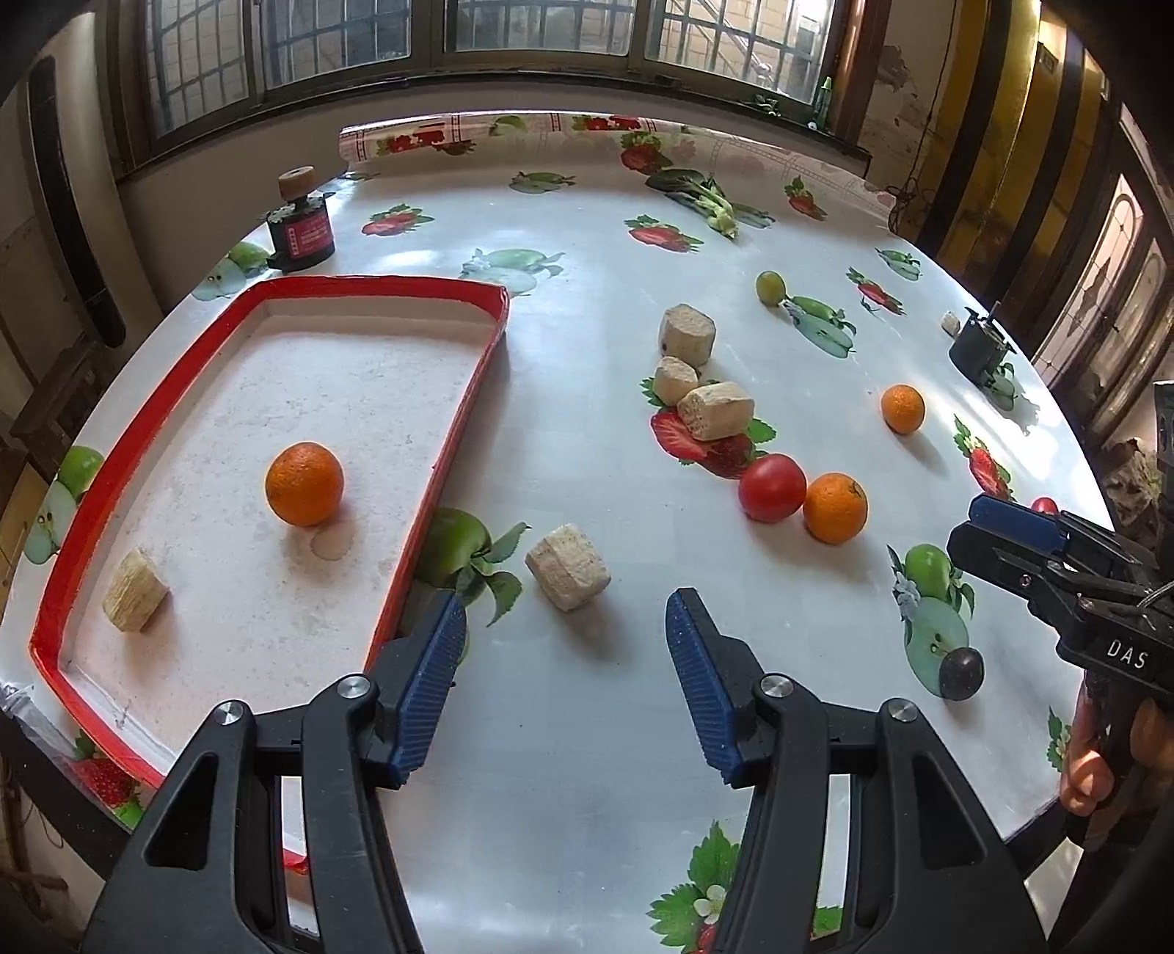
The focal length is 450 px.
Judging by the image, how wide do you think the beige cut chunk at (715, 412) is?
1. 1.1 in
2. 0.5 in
1.
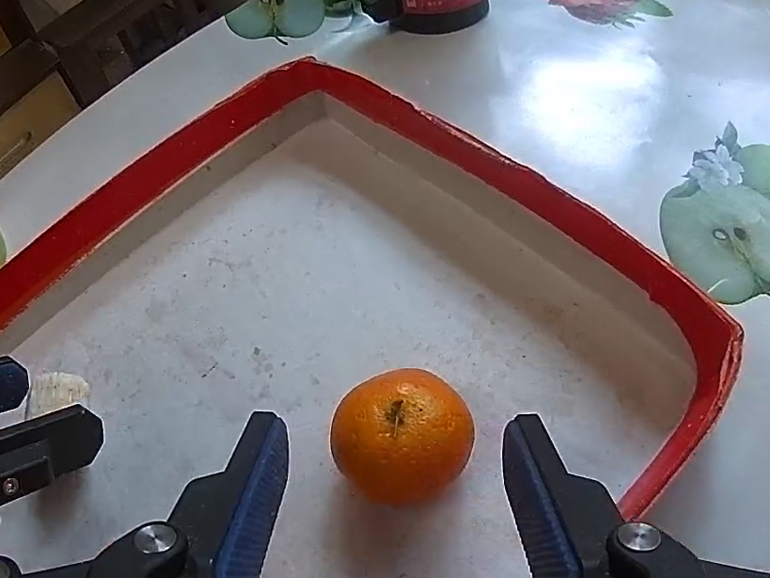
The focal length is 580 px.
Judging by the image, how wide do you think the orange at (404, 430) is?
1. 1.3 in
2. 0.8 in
1.
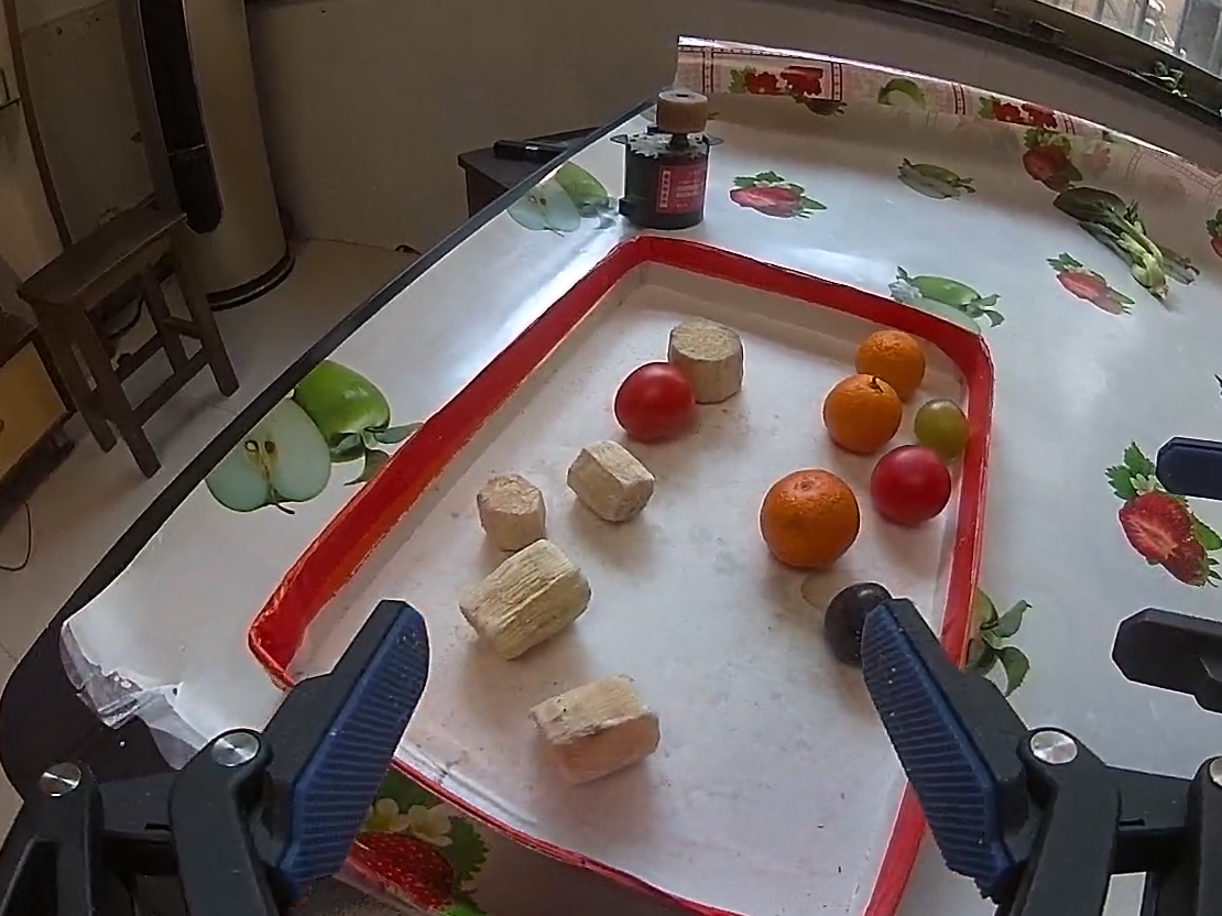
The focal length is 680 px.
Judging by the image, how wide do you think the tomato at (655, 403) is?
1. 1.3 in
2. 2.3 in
1.
